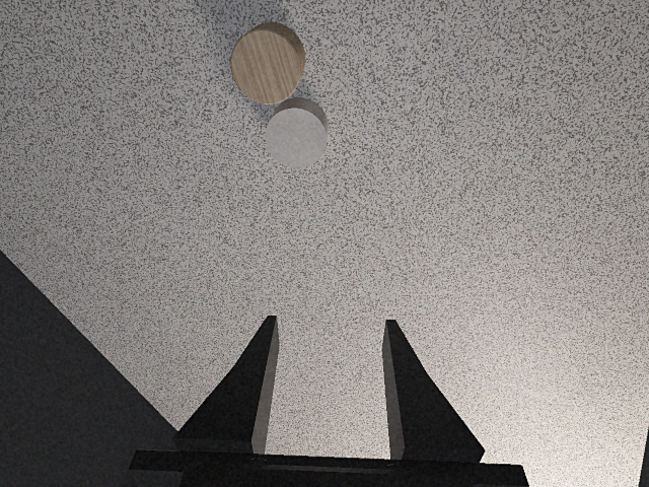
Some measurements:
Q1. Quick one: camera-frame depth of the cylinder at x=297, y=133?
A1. 26.3 cm

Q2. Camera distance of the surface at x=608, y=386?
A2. 43.0 cm

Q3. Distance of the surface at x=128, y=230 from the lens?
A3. 34.6 cm

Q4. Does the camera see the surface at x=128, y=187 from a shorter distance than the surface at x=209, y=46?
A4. no

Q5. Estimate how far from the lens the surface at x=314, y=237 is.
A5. 34.0 cm

